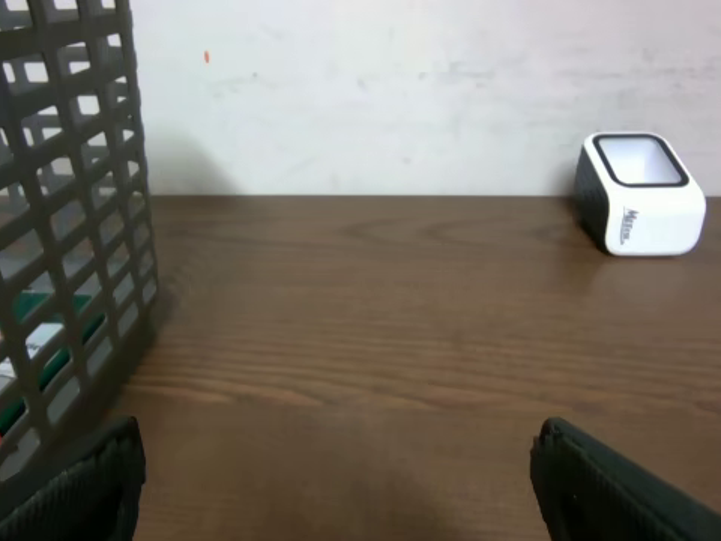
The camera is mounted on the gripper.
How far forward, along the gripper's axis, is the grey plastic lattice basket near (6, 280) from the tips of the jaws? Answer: 0.111 m
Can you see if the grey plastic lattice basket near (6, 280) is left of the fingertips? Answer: yes
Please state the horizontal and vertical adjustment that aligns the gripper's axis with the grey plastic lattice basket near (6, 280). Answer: left by 0.138 m; down by 0.021 m
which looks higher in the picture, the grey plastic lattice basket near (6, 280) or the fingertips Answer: the grey plastic lattice basket near (6, 280)
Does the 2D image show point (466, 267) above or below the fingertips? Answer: above
